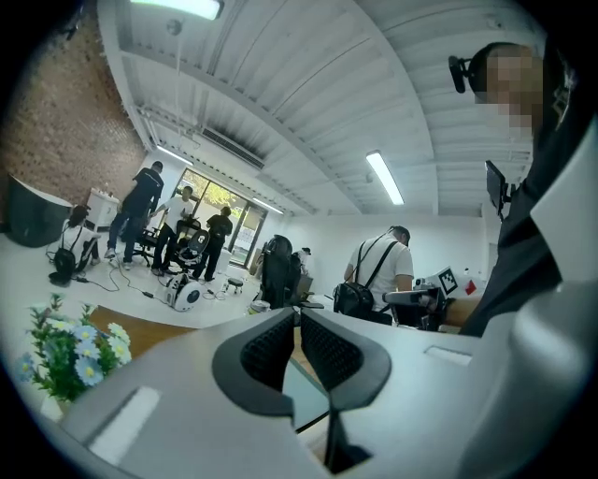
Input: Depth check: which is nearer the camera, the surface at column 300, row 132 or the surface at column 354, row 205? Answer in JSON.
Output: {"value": "surface at column 300, row 132"}
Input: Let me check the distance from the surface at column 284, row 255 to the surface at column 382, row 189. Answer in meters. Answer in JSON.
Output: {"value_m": 2.58}
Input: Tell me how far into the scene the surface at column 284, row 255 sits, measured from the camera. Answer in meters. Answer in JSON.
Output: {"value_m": 1.07}
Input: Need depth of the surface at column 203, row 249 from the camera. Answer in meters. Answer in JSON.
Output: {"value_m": 2.21}
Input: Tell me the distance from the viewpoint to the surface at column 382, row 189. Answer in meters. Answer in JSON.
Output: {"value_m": 2.53}
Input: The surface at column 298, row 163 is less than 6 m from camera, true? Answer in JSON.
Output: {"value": true}
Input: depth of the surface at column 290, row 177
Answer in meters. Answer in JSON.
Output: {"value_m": 3.39}
